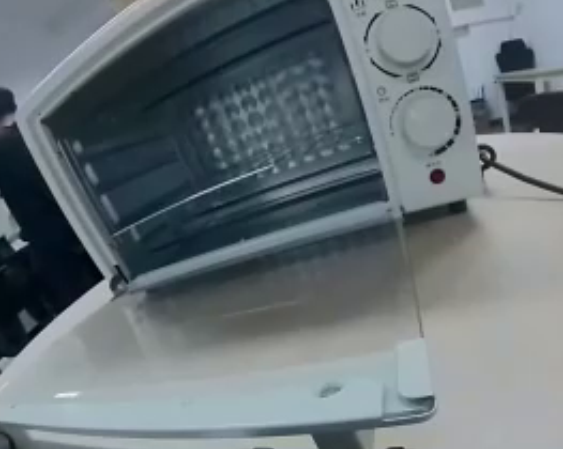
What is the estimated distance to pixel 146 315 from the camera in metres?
0.355

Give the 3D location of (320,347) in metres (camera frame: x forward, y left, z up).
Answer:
(0.182, -0.022, -0.073)

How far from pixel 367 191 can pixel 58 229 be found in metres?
2.889

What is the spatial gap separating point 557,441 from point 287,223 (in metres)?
0.273

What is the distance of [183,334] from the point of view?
10.66 inches

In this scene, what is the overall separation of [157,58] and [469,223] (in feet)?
1.097

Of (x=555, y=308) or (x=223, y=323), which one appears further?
(x=223, y=323)

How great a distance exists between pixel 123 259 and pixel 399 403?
376 mm

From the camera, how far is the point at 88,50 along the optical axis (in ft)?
0.903

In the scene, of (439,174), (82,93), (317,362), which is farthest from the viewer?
(82,93)

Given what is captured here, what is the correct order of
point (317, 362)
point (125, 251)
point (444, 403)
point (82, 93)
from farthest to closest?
point (125, 251) > point (82, 93) > point (317, 362) > point (444, 403)

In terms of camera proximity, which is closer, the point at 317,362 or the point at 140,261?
the point at 317,362

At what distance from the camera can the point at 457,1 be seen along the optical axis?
348.6 centimetres

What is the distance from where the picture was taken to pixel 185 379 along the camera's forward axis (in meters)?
0.208

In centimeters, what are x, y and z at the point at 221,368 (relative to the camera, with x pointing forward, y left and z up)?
(20.3, 4.2, -9.4)

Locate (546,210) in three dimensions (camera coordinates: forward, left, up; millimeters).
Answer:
(217, -215, 21)

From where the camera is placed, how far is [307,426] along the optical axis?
84 millimetres

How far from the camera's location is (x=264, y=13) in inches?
11.78

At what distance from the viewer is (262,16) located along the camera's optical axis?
0.303 meters

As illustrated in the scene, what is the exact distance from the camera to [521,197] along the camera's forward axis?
0.254 metres

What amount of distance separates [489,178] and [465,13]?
464.7 centimetres

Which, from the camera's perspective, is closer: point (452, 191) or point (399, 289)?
point (399, 289)

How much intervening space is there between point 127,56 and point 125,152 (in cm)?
17.1
